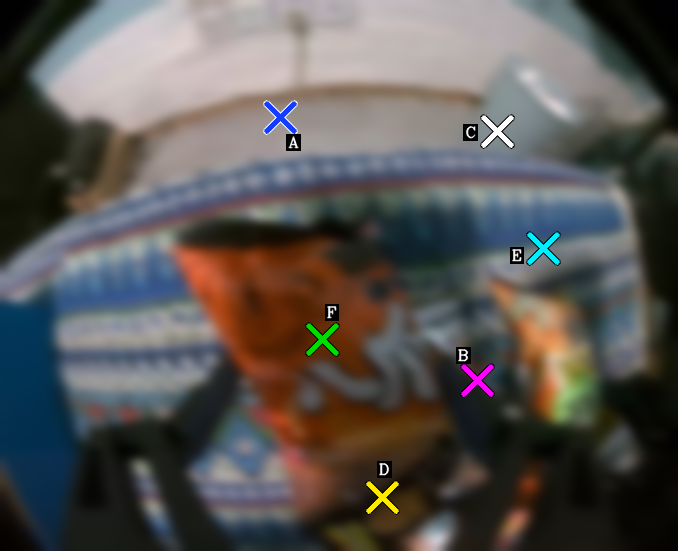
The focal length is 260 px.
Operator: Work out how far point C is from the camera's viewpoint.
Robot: 19in
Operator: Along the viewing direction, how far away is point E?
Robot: 6in
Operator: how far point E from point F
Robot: 7in
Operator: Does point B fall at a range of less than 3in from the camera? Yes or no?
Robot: no
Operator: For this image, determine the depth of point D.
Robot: 3in
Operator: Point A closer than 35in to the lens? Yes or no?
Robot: yes
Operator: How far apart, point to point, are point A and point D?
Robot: 30in
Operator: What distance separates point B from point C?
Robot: 25in
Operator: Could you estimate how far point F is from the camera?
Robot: 3in
